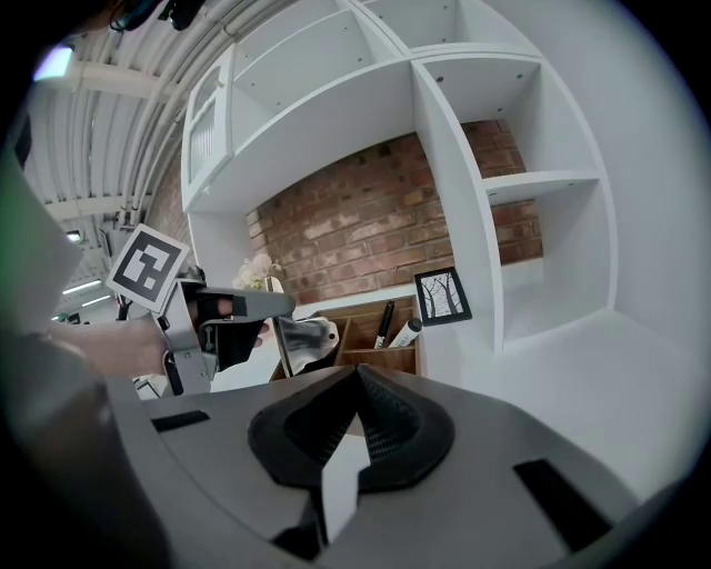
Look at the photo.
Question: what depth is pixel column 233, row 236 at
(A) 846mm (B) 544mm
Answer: (B) 544mm

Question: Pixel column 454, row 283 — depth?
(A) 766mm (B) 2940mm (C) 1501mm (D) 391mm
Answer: (D) 391mm

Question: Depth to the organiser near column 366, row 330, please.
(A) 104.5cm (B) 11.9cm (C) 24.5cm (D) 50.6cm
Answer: (C) 24.5cm

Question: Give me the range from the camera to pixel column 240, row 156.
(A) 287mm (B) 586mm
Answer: (A) 287mm

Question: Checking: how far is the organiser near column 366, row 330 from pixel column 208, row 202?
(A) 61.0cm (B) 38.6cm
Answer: (A) 61.0cm

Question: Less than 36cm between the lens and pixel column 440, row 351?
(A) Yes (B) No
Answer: (A) Yes

